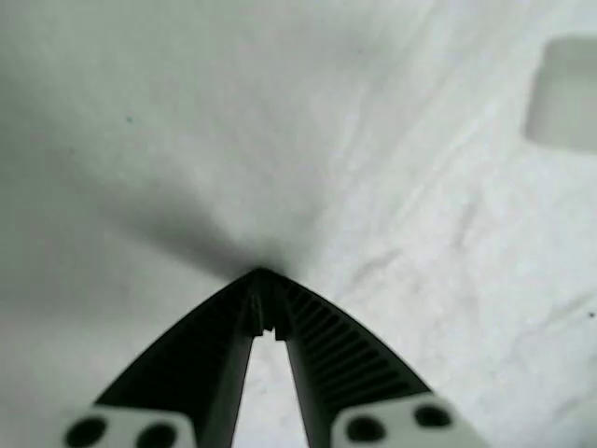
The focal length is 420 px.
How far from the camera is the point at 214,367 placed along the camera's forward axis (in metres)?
0.093

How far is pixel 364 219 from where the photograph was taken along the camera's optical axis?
141mm

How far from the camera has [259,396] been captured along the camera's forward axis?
0.185m

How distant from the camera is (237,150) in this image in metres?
0.123

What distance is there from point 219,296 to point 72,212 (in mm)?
56

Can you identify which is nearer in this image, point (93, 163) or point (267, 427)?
point (93, 163)

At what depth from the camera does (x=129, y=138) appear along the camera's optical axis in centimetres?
11.9

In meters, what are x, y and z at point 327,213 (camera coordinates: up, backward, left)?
(0.004, -0.139, -0.010)

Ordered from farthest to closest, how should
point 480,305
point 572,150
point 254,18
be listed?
point 480,305
point 572,150
point 254,18

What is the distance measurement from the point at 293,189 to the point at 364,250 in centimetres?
3.6

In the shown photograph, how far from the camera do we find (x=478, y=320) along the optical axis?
0.573ft

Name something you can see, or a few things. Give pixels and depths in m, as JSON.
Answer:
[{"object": "pale block", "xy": [564, 91], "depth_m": 0.117}]

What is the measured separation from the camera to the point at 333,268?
15.3 cm

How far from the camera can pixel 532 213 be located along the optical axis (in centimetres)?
14.3

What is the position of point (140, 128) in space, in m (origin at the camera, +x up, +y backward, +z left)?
(0.027, -0.118, 0.044)

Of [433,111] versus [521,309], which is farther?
[521,309]

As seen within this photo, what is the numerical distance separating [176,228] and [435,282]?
0.316 feet

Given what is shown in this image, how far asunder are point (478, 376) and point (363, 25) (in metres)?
0.166
